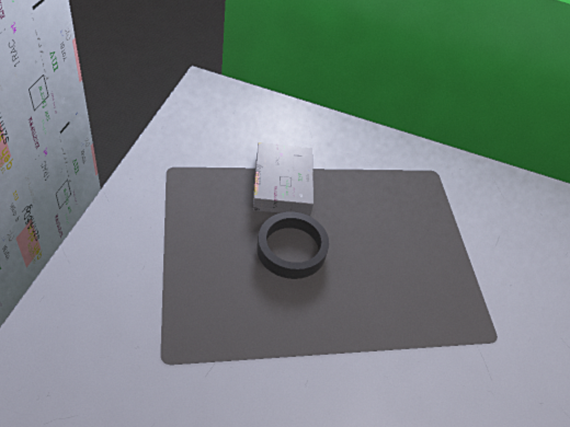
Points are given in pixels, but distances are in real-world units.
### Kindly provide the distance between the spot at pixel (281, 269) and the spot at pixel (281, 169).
About 0.172 m.

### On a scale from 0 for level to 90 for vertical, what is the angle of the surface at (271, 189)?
About 0°.

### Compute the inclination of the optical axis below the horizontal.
About 50°.

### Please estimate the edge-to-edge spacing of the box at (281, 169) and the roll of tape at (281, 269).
About 0.015 m.

